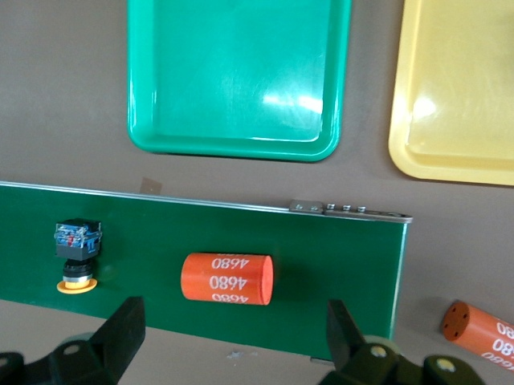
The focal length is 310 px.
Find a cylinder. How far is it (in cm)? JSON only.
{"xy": [230, 278], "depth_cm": 28.4}
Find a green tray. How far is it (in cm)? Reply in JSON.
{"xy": [234, 78], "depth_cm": 36.6}
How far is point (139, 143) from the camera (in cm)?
37.7
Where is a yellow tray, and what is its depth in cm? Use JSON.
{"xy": [452, 134], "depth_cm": 32.6}
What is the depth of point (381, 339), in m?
0.30
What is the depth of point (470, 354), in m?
0.35
